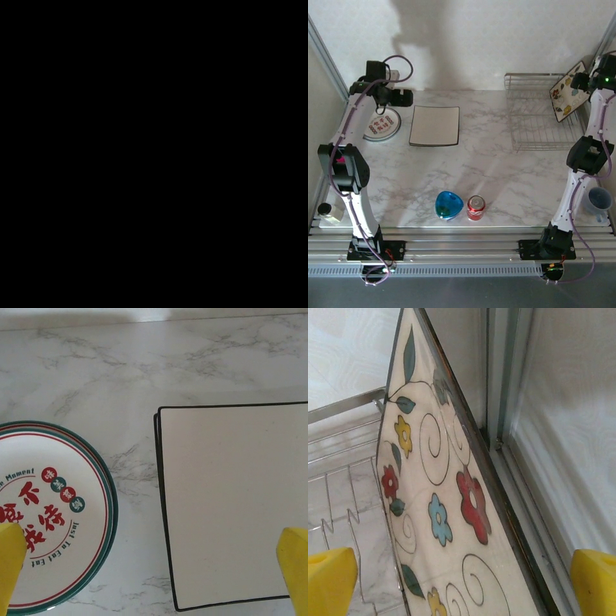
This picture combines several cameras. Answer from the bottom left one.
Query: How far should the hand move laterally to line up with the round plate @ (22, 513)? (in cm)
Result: left 13.6
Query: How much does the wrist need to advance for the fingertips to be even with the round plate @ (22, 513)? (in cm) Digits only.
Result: 12.8
